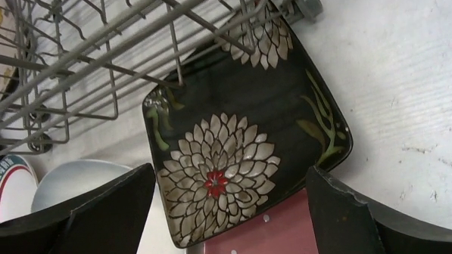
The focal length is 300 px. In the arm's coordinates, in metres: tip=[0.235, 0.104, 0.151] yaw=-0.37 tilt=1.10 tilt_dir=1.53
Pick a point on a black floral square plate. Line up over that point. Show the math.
Black floral square plate: at (236, 137)
Going straight down, the gripper lands at: (301, 174)
Offset right in the image ≈ -0.072 m
Offset up in the image ≈ 0.034 m
Image right, in the arm's axes = (cos(yaw), sin(yaw)) = (cos(-0.37), sin(-0.37)) = (0.932, -0.362)
Image up, in the arm's axes = (-sin(yaw), cos(yaw)) = (0.362, 0.932)
Move = offset right * image right + offset up * image up = -0.072 * (0.932, -0.362) + 0.034 * (0.362, 0.932) = (-0.055, 0.058) m
New position = tip + move = (0.235, 0.104) + (-0.055, 0.058) = (0.180, 0.162) m
Distance to move = sqrt((-0.055)^2 + 0.058^2) = 0.080 m
Lined up already (within 0.02 m)? 0.080 >= 0.02, so no
